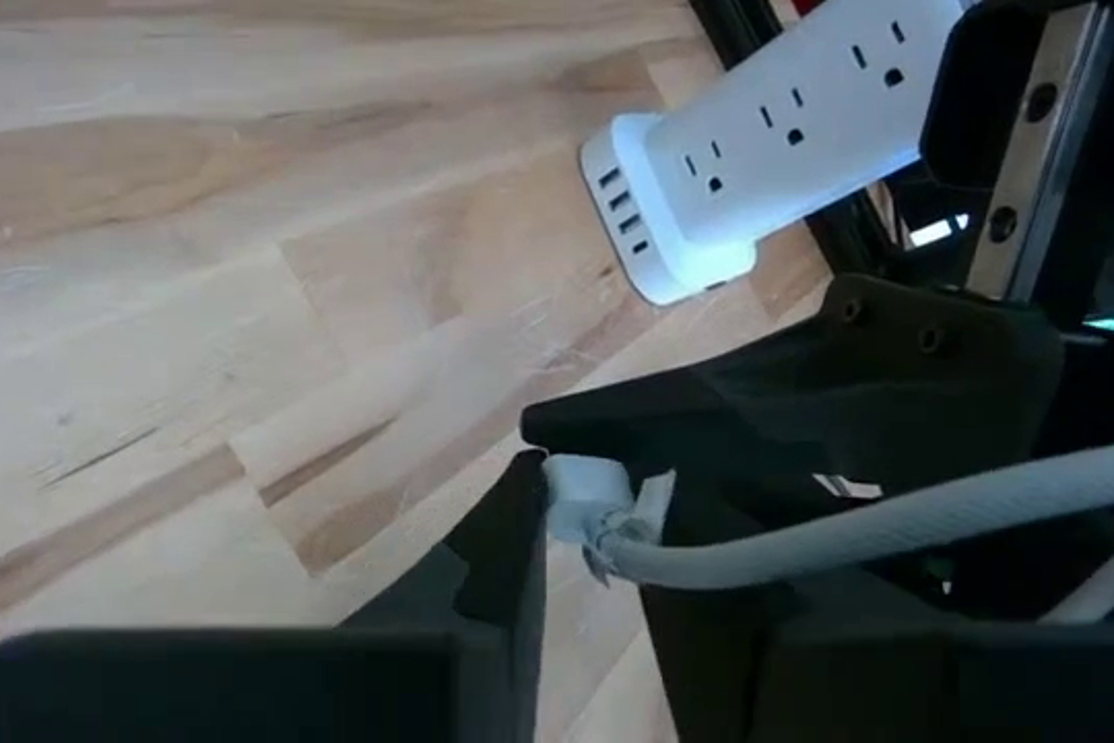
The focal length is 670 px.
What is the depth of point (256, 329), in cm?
18.5
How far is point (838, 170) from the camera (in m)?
0.241
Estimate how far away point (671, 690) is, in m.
0.082
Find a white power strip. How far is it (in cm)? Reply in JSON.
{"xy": [706, 174], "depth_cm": 27.4}
